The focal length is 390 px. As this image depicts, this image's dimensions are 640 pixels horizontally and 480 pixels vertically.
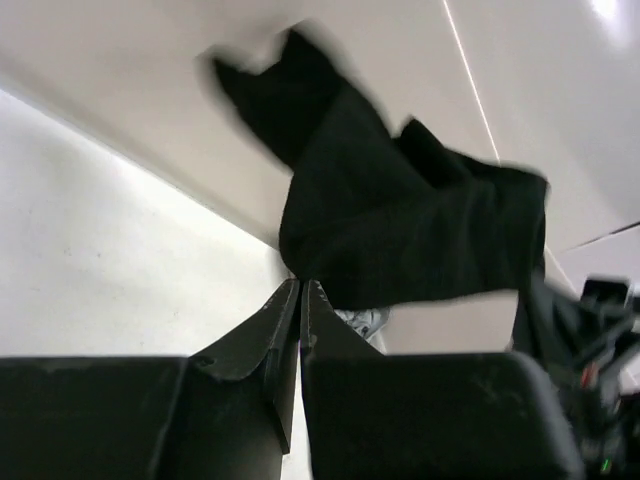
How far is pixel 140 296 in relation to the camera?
537 millimetres

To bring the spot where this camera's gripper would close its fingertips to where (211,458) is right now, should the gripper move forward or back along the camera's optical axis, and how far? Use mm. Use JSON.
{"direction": "back", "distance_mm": 109}

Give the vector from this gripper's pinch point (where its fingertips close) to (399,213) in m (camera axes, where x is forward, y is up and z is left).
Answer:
(0.124, 0.039, -0.066)

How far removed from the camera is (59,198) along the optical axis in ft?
1.63

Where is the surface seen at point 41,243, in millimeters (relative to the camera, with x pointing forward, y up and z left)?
(449, 2, 315)

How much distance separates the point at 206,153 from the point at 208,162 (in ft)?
0.08

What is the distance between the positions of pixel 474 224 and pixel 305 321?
0.867 feet

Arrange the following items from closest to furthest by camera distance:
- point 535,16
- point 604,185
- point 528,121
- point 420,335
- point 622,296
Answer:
point 622,296, point 535,16, point 528,121, point 420,335, point 604,185

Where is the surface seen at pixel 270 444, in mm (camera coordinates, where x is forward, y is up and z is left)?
(69, -35, 7)

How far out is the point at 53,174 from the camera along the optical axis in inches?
19.95

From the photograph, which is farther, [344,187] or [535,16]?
[535,16]

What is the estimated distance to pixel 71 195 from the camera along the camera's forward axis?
0.52 metres

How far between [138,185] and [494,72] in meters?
0.66

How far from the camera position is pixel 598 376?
32.0cm

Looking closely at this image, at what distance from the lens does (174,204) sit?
27.37 inches

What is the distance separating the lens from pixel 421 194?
28.7cm

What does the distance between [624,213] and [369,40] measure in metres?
1.16

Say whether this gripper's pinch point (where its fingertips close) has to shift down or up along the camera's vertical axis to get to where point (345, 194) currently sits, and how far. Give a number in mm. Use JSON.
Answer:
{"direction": "up", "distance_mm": 51}

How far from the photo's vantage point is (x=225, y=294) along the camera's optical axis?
2.307ft

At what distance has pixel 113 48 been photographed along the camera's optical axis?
521 mm

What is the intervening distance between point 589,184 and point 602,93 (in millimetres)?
354

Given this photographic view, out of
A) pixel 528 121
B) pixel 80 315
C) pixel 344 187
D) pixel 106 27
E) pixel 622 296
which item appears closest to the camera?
pixel 344 187

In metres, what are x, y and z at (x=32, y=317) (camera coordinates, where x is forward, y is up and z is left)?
(0.404, -0.075, 0.294)

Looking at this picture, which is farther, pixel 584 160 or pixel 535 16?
pixel 584 160

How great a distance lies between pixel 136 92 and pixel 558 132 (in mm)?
863

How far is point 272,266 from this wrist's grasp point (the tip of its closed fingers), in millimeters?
760

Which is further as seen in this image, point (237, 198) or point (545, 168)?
point (545, 168)
